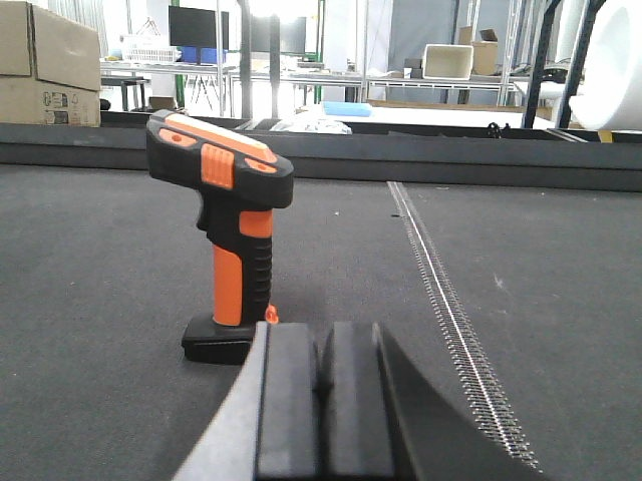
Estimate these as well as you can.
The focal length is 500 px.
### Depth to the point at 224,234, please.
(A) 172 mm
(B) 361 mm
B

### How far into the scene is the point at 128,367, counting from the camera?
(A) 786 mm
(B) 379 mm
B

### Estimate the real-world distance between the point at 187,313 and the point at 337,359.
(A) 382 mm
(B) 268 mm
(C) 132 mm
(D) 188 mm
A

